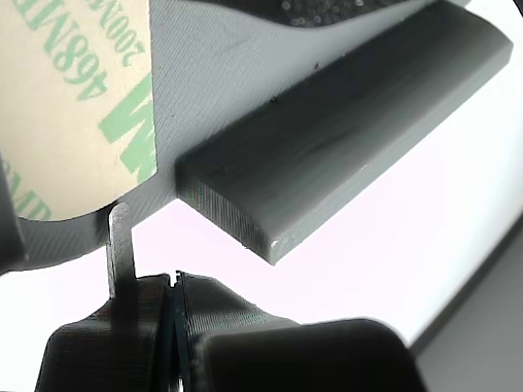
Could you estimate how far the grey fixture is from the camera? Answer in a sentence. I'd estimate 0.107 m.
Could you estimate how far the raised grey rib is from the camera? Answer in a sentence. I'd estimate 0.123 m.
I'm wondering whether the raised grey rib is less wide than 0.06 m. Yes
